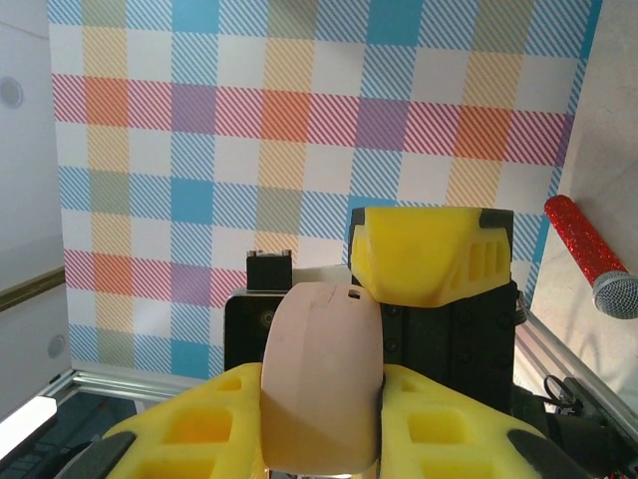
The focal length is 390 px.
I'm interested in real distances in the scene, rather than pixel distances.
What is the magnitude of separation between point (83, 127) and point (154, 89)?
16.9cm

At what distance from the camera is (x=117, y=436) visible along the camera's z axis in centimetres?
6.2

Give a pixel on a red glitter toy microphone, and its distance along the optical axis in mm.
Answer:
(590, 257), 463 mm

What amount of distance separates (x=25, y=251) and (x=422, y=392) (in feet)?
4.551

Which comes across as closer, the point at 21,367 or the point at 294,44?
the point at 294,44

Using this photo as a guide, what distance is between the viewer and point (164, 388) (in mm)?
867

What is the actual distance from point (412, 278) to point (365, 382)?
32mm

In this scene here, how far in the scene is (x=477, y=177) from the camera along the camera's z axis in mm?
696

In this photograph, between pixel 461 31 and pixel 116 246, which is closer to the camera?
pixel 461 31

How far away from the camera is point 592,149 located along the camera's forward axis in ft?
1.788

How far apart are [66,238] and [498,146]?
880mm

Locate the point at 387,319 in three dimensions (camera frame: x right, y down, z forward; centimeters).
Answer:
(3.2, 3.5, 17.2)

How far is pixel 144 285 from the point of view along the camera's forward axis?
0.830m

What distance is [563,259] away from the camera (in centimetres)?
59.0

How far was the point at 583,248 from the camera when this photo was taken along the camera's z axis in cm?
48.1

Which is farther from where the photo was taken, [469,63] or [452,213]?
[469,63]

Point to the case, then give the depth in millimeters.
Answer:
(321,379), 81 millimeters

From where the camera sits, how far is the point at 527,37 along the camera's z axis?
638mm

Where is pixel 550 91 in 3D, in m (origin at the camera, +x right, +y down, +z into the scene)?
(0.397, -0.251, 0.652)
